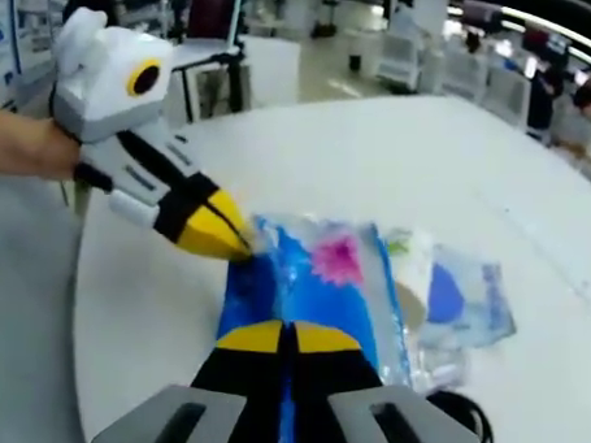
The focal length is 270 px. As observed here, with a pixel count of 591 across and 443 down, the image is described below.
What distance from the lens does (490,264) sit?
0.841 feet

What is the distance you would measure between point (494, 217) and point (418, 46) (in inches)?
106.04

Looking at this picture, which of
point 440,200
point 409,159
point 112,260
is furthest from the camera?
point 409,159

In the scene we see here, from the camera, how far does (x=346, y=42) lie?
14.865 feet

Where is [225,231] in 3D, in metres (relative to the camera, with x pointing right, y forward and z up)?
(-0.044, 0.169, -0.007)

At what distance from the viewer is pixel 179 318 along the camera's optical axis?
0.22 metres

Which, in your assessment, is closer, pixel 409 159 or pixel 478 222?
pixel 478 222

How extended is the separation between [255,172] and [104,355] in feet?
1.04

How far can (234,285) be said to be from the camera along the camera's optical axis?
0.582ft

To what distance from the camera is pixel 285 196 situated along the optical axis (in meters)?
0.36

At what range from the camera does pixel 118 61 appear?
110 millimetres

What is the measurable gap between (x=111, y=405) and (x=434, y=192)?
472 millimetres

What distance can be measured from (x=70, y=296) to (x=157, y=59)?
26.3 cm

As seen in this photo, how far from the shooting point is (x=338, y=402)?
2.21 inches

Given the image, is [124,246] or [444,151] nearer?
[124,246]

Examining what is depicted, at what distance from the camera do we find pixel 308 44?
15.606ft

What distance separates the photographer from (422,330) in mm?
216

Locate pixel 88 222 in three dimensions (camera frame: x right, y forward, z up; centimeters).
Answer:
(-28.4, 30.3, -0.8)

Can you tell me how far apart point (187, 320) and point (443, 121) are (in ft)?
2.42

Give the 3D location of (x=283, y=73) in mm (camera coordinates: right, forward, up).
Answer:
(-76, 1789, 1069)

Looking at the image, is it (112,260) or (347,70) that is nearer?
(112,260)

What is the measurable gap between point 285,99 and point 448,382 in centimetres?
200.2

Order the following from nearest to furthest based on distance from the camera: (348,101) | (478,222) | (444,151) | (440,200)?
1. (478,222)
2. (440,200)
3. (444,151)
4. (348,101)
